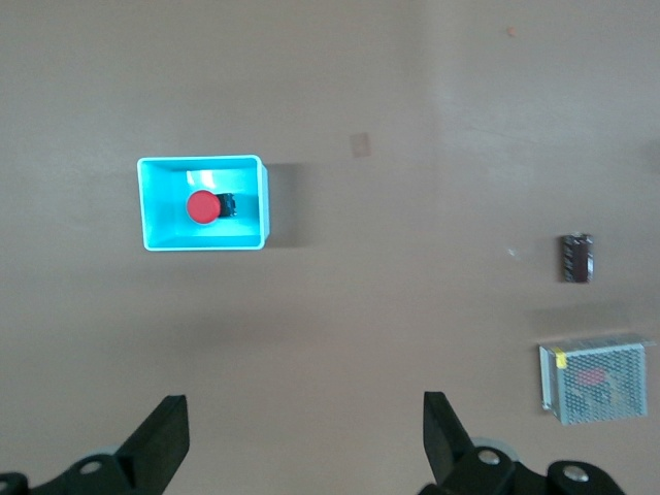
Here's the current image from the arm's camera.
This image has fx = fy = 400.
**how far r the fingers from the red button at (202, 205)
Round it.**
34 centimeters

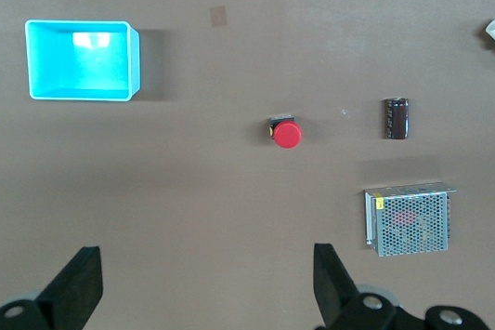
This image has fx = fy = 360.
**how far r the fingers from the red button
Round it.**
35 centimeters

